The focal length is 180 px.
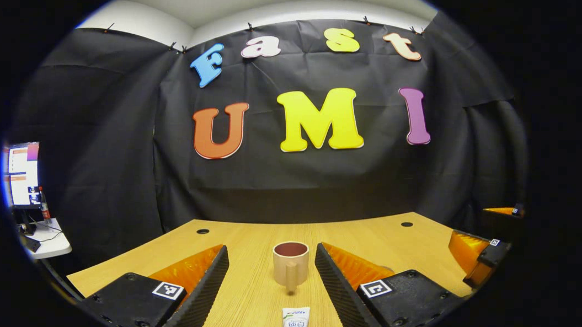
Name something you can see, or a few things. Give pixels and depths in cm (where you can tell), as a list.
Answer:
- beige cup (289, 264): 26.2 cm
- wooden desk (253, 304): 21.6 cm
- monitor (21, 173)

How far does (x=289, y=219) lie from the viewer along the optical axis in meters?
0.703

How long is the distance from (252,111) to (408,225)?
85.3cm

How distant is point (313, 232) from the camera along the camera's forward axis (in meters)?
0.571

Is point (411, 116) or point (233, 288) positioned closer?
point (233, 288)

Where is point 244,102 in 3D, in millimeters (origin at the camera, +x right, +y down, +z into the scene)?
(-215, -331, 772)

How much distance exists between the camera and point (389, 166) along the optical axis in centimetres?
66.8

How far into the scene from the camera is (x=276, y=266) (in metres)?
0.290

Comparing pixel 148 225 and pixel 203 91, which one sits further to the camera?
pixel 203 91

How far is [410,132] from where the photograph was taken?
2.045 feet

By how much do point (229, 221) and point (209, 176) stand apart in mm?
251

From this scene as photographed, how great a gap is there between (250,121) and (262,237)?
0.557 metres

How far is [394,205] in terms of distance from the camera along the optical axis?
0.676 m

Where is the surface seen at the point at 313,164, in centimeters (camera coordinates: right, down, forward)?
(9.0, 0.4, 69.5)

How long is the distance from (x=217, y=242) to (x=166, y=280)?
0.500m

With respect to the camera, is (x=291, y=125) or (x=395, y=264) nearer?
(x=395, y=264)

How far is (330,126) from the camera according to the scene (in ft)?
2.307

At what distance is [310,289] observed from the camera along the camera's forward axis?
266 mm
